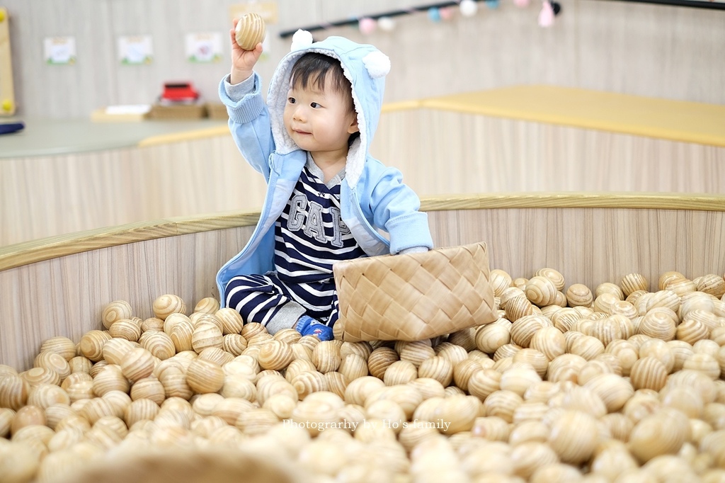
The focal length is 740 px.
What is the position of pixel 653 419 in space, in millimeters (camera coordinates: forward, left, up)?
(769, -303, -186)

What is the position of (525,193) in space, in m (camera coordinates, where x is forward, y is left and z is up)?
(1.43, -0.32, 0.09)

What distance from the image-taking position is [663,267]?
138 centimetres

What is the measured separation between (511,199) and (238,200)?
3.40 ft

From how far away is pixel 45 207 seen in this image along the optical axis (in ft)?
6.39

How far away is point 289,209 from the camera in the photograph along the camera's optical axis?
4.34 ft

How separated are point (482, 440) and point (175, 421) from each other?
0.36 m

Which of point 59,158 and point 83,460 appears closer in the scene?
point 83,460

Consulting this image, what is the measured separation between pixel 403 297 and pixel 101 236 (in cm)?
50

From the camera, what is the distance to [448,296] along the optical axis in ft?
3.55

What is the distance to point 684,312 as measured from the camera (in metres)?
1.18

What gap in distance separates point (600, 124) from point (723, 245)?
544 millimetres

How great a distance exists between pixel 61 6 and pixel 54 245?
2.28 metres

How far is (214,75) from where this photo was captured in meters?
2.89

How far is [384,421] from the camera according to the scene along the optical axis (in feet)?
2.82

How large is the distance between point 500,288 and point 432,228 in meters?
0.18

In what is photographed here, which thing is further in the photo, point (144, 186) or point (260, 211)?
point (144, 186)

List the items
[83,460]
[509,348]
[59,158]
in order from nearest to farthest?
[83,460], [509,348], [59,158]

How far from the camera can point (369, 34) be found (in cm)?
264

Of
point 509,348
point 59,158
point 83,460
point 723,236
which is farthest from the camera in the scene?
point 59,158

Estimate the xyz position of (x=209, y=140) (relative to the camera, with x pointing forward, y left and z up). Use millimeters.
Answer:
(2186, 454, 299)

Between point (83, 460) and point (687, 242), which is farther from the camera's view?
point (687, 242)

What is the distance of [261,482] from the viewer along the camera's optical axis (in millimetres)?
570
